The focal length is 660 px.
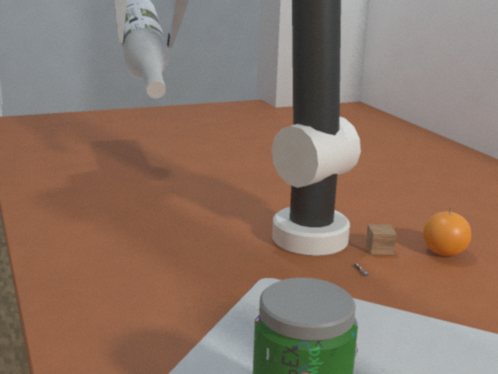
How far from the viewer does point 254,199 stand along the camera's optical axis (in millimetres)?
1120

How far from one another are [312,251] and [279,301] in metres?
0.387

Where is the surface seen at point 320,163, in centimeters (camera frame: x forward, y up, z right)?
(86.9, 3.1, 9.4)

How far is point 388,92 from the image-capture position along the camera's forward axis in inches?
67.05

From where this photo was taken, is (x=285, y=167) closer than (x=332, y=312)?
No

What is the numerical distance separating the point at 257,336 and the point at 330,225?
421 mm

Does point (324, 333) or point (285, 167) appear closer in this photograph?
point (324, 333)

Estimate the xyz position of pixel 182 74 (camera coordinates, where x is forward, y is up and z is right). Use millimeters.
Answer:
(3159, 534, -316)

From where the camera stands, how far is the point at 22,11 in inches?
125.31

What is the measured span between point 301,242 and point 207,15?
7.583 feet

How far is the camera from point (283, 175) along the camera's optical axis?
91.6 centimetres

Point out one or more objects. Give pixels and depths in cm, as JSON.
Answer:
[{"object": "jar", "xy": [305, 329], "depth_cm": 50.5}]

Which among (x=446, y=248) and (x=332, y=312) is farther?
(x=446, y=248)

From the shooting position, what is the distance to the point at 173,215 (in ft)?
3.425

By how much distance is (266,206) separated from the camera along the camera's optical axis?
1.093 m

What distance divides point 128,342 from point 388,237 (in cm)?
39.8

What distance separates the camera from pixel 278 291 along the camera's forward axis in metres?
0.550

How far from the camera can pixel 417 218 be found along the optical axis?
1063mm
